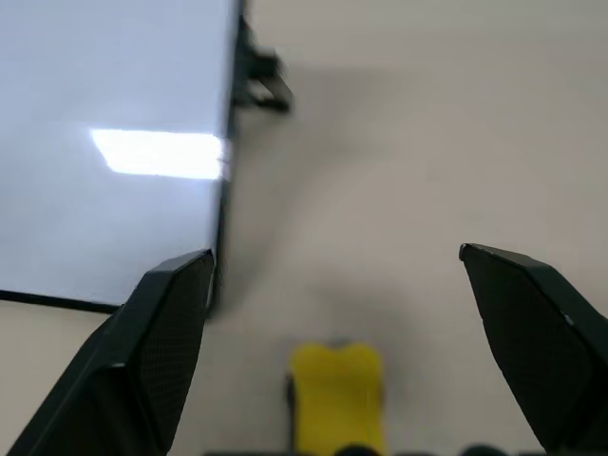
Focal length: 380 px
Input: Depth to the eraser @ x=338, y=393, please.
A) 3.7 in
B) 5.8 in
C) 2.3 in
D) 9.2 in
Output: B)
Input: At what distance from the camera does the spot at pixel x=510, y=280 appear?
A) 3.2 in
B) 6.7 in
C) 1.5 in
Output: A)
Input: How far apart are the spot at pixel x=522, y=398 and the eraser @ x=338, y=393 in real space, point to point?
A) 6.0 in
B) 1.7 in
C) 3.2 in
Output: C)
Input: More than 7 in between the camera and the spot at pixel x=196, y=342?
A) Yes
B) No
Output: B)
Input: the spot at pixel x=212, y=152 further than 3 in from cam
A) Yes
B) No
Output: A)
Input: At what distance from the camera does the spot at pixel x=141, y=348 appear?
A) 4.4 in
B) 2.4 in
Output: B)
